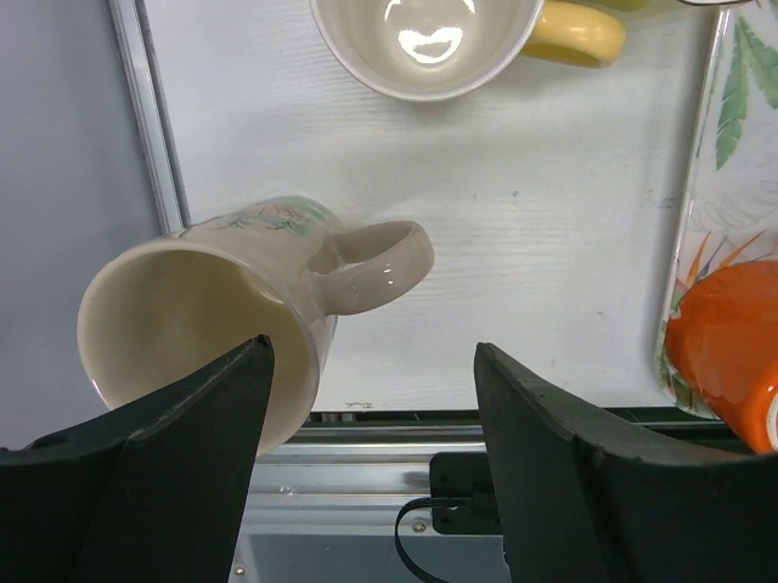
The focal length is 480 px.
Question: If the orange mug located at x=722, y=328 and the yellow handle located at x=571, y=33 traded places, would the yellow handle located at x=571, y=33 end up to the left or right of the orange mug located at x=722, y=328? Answer in JSON.
Answer: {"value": "right"}

Question: If the gripper's shell got scuffed by the yellow handle located at x=571, y=33, which side, left or right in the camera's view, would the scuff least likely be on? Answer in JSON.
Answer: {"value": "left"}

Question: If the image centre were the origin and the x-axis pointed left, would the leaf-patterned tray located at x=727, y=227's x value be negative or positive? Answer in JSON.
Answer: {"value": "negative"}

Question: Panning which way, left or right, would bring the orange mug located at x=722, y=328 through the centre of the view before it exits? Answer in JSON.
Answer: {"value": "right"}

Question: Towing the yellow handle located at x=571, y=33 and the orange mug located at x=722, y=328 away from the lens together, is the yellow handle located at x=571, y=33 the trailing one? Answer in JSON.
Answer: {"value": "yes"}

Question: Does reaching the yellow handle located at x=571, y=33 with the camera take a longer move than reaching the orange mug located at x=722, y=328? Answer in JSON.
Answer: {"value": "no"}

